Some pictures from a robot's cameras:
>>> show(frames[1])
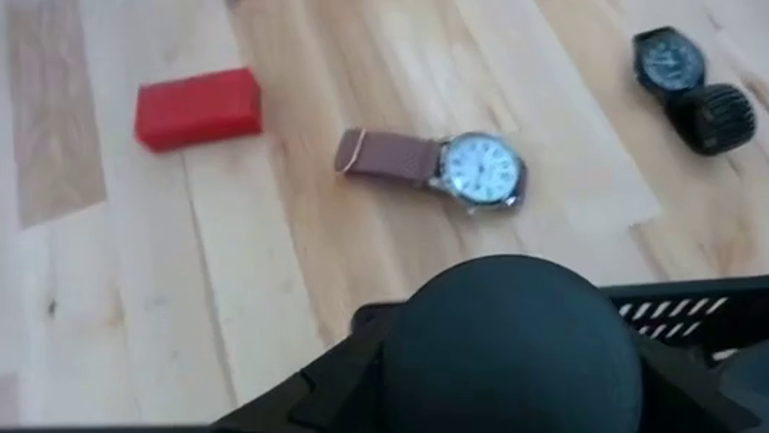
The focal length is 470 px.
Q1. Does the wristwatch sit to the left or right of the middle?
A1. right

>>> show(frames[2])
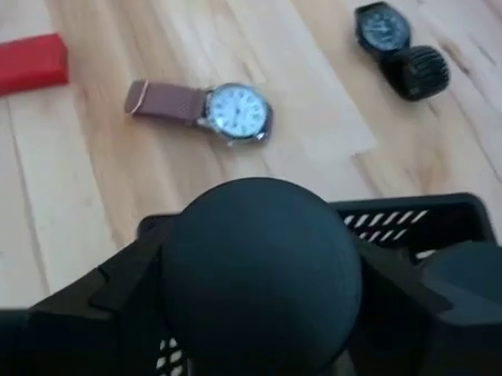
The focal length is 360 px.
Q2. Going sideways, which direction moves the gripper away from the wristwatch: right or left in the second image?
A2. left

